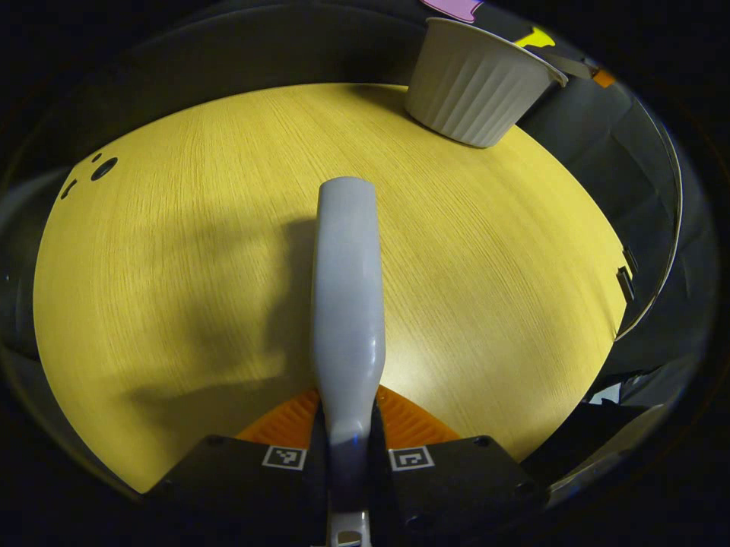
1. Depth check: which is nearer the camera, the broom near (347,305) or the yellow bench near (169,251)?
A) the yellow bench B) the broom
B
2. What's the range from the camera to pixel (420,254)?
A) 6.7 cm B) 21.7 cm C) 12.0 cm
B
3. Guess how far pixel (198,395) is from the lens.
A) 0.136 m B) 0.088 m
A
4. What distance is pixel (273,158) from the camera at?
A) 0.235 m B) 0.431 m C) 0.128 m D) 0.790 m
A
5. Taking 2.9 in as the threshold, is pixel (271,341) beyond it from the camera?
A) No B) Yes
B
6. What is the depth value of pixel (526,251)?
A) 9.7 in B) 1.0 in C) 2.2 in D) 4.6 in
A
